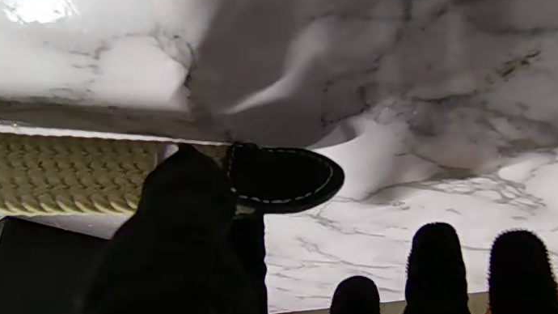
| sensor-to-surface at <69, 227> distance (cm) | 25.5 |
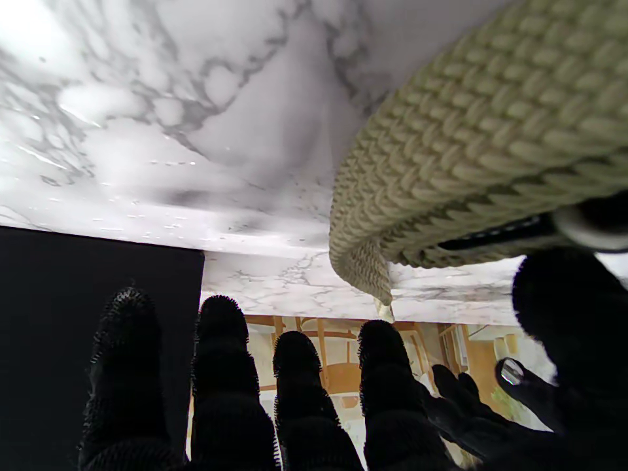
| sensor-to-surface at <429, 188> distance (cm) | 6.6 |
